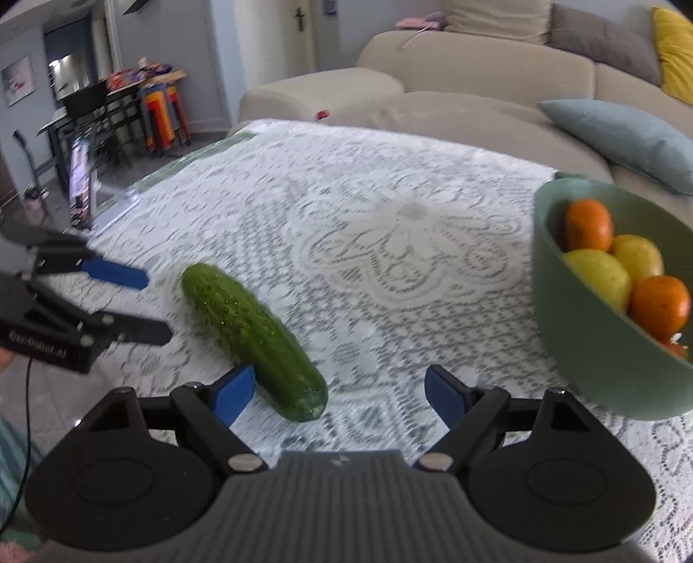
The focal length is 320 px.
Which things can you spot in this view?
I can see a cucumber, a green bowl of fruit, a lace tablecloth, a sofa with cushions, and black grippers with blue pads.

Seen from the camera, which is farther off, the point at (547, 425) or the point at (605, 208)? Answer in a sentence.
My answer is the point at (605, 208).

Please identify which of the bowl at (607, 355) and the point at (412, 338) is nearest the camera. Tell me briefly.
the bowl at (607, 355)

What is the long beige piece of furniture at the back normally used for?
It is normally used for sitting or lounging on.

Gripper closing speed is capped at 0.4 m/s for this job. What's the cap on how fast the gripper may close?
0.4 m/s

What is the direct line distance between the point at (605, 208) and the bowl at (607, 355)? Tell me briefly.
approx 16.2 cm

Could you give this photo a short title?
Cucumber and fruit bowl on a lace-covered table

